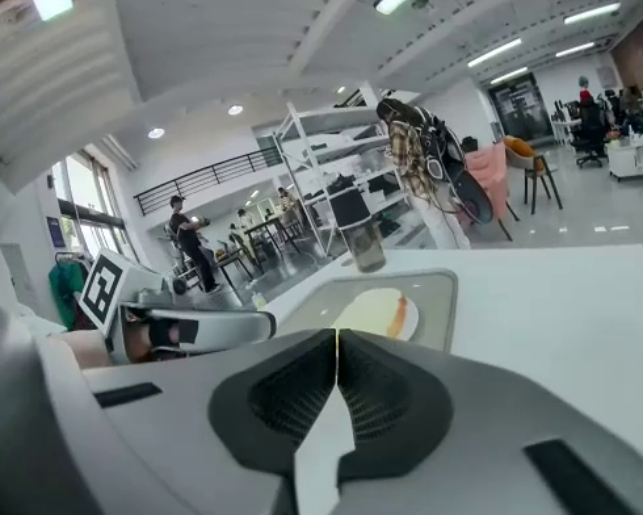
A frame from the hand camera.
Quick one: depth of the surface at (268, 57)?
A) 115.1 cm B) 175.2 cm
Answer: B
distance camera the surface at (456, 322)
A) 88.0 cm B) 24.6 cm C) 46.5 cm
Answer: B
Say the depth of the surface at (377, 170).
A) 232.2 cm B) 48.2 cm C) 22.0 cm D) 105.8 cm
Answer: A
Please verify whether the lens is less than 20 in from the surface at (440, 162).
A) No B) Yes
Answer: A
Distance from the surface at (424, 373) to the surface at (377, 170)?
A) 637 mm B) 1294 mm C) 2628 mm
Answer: C
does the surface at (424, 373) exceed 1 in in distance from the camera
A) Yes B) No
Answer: A
